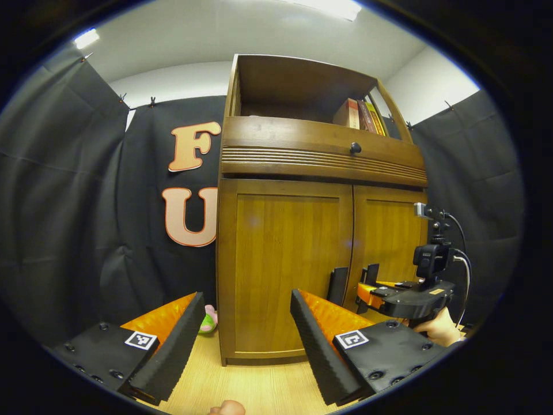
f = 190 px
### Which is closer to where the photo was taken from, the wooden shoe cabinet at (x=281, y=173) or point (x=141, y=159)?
the wooden shoe cabinet at (x=281, y=173)

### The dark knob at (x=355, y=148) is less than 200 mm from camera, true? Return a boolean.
false

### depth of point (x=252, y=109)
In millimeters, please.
799 mm

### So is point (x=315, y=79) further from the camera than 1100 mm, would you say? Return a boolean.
false

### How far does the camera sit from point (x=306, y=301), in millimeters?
126 mm

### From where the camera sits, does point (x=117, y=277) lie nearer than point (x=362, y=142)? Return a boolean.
false

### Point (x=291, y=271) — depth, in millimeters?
357 mm

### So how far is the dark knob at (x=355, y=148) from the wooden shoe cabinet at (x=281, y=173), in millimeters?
186 mm

